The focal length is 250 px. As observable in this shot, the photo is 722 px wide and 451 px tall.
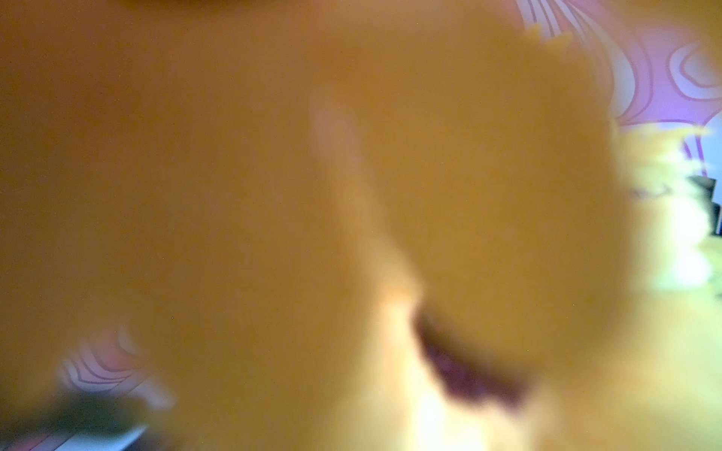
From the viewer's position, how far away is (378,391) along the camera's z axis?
0.241 ft

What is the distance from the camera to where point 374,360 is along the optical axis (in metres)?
0.08

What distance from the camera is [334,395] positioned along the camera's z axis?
78mm

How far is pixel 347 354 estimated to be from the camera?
8.1 centimetres

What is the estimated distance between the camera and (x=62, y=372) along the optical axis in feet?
0.23

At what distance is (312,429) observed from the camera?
0.255 ft

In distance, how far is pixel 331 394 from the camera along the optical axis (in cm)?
7.8
